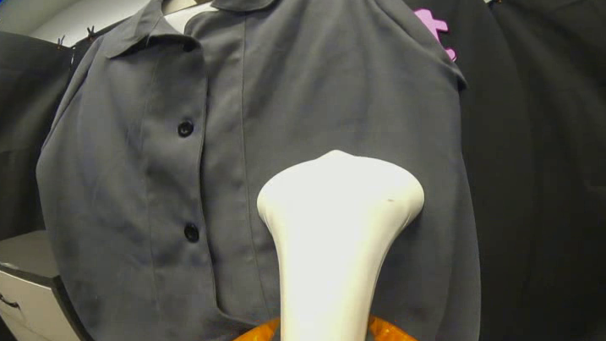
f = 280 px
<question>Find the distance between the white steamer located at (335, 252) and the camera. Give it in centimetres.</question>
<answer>11.1</answer>
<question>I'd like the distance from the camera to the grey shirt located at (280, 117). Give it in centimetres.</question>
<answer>20.9</answer>
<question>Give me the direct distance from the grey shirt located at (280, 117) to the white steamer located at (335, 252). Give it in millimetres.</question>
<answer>134</answer>
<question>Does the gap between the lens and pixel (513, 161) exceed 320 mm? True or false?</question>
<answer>true</answer>
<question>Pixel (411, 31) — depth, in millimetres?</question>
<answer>195</answer>
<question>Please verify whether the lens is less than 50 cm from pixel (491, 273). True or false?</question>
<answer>false</answer>
